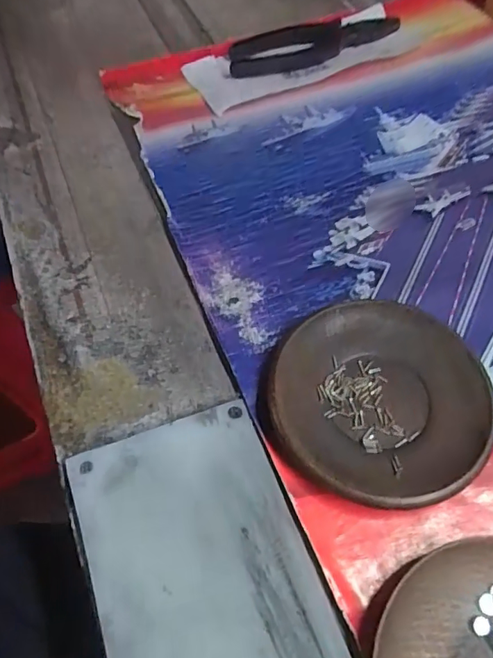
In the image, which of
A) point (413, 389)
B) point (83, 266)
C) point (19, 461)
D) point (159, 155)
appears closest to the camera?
point (413, 389)

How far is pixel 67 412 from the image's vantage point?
10.57 inches

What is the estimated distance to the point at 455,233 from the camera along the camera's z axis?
0.331 m

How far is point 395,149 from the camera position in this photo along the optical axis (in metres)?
0.377

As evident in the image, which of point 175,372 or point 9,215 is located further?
point 9,215

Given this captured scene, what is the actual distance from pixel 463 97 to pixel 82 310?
345mm

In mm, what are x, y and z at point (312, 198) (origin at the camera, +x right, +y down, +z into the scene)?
(47, -92, 349)

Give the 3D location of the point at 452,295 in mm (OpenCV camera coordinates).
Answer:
(127, -20, 304)

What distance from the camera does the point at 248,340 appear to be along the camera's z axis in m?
0.286

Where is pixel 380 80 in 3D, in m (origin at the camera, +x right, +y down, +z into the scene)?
(0.114, -0.211, 0.422)

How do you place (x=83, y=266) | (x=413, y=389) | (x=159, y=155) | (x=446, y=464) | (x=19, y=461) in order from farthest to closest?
(x=19, y=461) → (x=159, y=155) → (x=83, y=266) → (x=413, y=389) → (x=446, y=464)

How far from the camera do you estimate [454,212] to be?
341 mm

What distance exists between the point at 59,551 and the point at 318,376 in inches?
10.04

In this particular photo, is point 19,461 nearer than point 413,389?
No

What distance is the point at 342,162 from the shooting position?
37.0cm

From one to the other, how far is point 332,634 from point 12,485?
2.224 feet

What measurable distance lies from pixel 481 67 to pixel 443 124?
0.285ft

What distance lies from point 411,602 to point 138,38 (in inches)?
22.16

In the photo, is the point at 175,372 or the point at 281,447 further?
the point at 175,372

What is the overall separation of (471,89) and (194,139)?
23.3cm

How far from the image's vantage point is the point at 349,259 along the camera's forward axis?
0.322 m

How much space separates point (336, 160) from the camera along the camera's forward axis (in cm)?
37.2

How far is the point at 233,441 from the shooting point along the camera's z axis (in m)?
0.250
